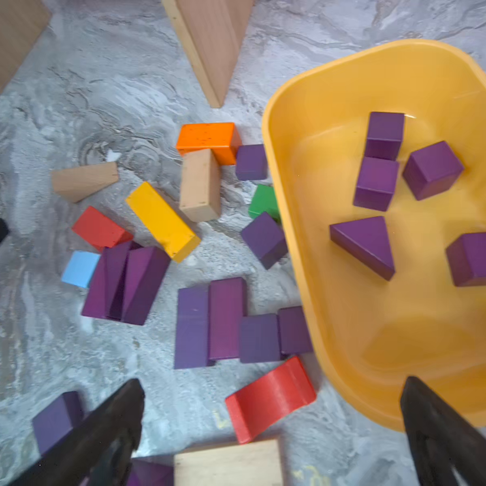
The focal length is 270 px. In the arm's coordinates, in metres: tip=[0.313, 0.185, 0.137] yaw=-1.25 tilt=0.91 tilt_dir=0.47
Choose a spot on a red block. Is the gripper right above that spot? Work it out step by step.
Red block: at (266, 400)
Spot straight below the gripper: (296, 385)
Gap right in the image ≈ -0.023 m
Gap up in the image ≈ -0.009 m
Image right, in the arm's axes = (cos(yaw), sin(yaw)) = (cos(-1.25), sin(-1.25)) = (0.315, -0.949)
Image up, in the arm's axes = (-sin(yaw), cos(yaw)) = (0.949, 0.315)
Move = gap right × image right + gap up × image up = -0.023 × (0.315, -0.949) + (-0.009) × (0.949, 0.315) = (-0.016, 0.019) m
Target = tip + move = (0.313, 0.185) + (-0.016, 0.019) = (0.297, 0.204) m
Length of the move = √((-0.016)² + 0.019²) = 0.025 m
Lined up (within 0.02 m)? 0.025 ≥ 0.02, so no
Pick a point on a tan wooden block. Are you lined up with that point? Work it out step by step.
Tan wooden block: at (199, 201)
Spot straight below the gripper: (296, 385)
Gap right in the image ≈ -0.084 m
Gap up in the image ≈ 0.138 m
Image right, in the arm's axes = (cos(yaw), sin(yaw)) = (cos(-1.25), sin(-1.25)) = (0.315, -0.949)
Image up, in the arm's axes = (-sin(yaw), cos(yaw)) = (0.949, 0.315)
Move = gap right × image right + gap up × image up = -0.084 × (0.315, -0.949) + 0.138 × (0.949, 0.315) = (0.105, 0.123) m
Target = tip + move = (0.313, 0.185) + (0.105, 0.123) = (0.418, 0.308) m
Length of the move = √(0.105² + 0.123²) = 0.162 m
Lined up (within 0.02 m)? 0.162 ≥ 0.02, so no
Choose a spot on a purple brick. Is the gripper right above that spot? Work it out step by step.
Purple brick: at (482, 255)
Spot straight below the gripper: (296, 385)
Gap right in the image ≈ 0.128 m
Gap up in the image ≈ 0.075 m
Image right, in the arm's axes = (cos(yaw), sin(yaw)) = (cos(-1.25), sin(-1.25)) = (0.315, -0.949)
Image up, in the arm's axes = (-sin(yaw), cos(yaw)) = (0.949, 0.315)
Move = gap right × image right + gap up × image up = 0.128 × (0.315, -0.949) + 0.075 × (0.949, 0.315) = (0.111, -0.098) m
Target = tip + move = (0.313, 0.185) + (0.111, -0.098) = (0.424, 0.087) m
Length of the move = √(0.111² + (-0.098)²) = 0.148 m
Lined up (within 0.02 m)? 0.148 ≥ 0.02, so no
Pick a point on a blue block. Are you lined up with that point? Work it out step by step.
Blue block: at (82, 264)
Spot straight below the gripper: (296, 385)
Gap right in the image ≈ -0.191 m
Gap up in the image ≈ 0.089 m
Image right, in the arm's axes = (cos(yaw), sin(yaw)) = (cos(-1.25), sin(-1.25)) = (0.315, -0.949)
Image up, in the arm's axes = (-sin(yaw), cos(yaw)) = (0.949, 0.315)
Move = gap right × image right + gap up × image up = -0.191 × (0.315, -0.949) + 0.089 × (0.949, 0.315) = (0.024, 0.209) m
Target = tip + move = (0.313, 0.185) + (0.024, 0.209) = (0.337, 0.394) m
Length of the move = √(0.024² + 0.209²) = 0.210 m
Lined up (within 0.02 m)? 0.210 ≥ 0.02, so no
